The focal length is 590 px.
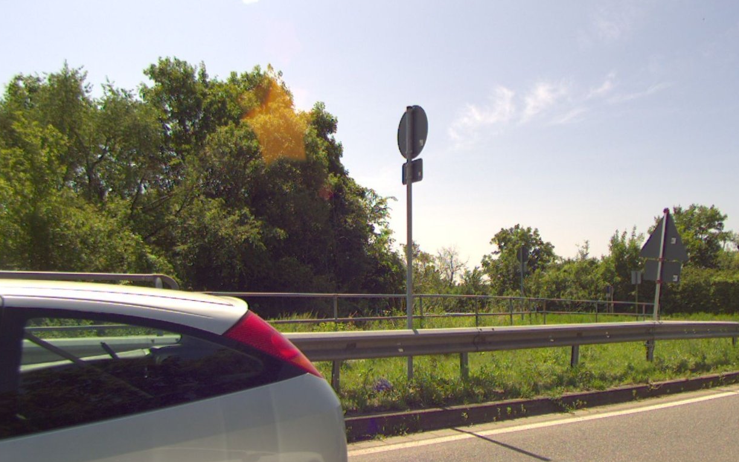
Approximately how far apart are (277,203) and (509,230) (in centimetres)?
5019

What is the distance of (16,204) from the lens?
1566 centimetres

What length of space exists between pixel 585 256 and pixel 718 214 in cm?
1242

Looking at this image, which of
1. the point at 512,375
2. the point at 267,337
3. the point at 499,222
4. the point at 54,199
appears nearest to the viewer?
the point at 267,337

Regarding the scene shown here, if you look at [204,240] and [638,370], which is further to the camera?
[204,240]

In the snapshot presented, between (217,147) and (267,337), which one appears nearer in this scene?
(267,337)

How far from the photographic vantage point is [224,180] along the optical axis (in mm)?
23268

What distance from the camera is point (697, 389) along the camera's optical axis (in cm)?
844

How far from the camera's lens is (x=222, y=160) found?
21986mm

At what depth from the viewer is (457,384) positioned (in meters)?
6.98

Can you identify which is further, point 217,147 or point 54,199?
point 217,147

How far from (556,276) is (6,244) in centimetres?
5117

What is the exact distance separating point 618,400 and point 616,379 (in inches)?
26.7

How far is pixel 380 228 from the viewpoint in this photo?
34.8 metres

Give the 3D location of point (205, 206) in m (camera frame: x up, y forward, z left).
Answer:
(0.83, 20.88, 5.77)

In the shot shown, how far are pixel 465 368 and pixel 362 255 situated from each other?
1996 cm

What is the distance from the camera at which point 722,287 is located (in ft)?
159

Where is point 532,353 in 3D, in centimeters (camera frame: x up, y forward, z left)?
(-193, 965, -265)

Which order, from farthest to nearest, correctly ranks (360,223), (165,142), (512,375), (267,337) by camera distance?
(360,223)
(165,142)
(512,375)
(267,337)

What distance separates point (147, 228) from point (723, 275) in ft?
148

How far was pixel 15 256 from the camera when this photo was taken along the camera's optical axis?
14.7m

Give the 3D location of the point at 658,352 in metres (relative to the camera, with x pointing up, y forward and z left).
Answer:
(-1.99, 10.15, -4.92)

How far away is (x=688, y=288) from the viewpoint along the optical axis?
49.7 metres
